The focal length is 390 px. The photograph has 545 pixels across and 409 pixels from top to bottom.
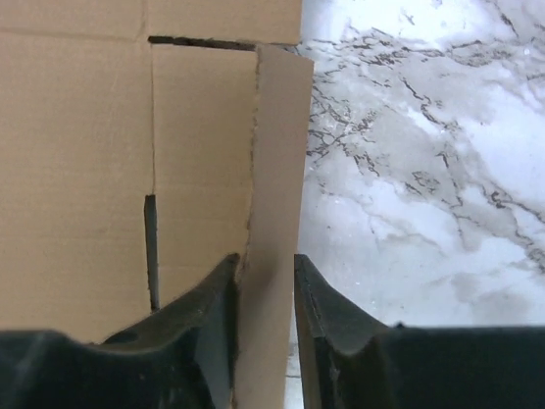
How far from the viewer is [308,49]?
0.554ft

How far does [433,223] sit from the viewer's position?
183 mm

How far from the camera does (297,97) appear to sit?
15.2cm

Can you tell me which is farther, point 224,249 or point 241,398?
point 224,249

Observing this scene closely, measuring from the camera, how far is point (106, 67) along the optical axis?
149 mm

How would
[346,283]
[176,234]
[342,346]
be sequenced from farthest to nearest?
[346,283], [176,234], [342,346]

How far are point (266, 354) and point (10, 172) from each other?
130 millimetres

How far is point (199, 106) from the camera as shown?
153 millimetres

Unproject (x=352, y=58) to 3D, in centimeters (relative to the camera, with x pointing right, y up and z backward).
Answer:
(3.5, 6.4, -17.0)

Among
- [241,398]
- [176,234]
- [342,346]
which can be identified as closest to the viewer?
[342,346]

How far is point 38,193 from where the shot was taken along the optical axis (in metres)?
0.163

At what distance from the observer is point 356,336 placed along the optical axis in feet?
0.233

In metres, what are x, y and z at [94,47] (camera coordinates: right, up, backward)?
(-0.068, 0.060, -0.148)

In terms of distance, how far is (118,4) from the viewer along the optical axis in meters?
0.146

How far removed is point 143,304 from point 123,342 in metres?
0.115

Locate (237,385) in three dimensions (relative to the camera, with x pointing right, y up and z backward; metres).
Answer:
(-0.012, -0.065, -0.137)

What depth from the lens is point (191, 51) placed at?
0.488 feet

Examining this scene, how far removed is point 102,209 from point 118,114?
0.041 meters

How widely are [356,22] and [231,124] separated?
72mm

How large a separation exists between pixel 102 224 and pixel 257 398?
99mm

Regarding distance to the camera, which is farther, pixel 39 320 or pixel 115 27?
pixel 39 320

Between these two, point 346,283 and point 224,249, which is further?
point 346,283

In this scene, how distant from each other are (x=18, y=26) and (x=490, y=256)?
0.227 m
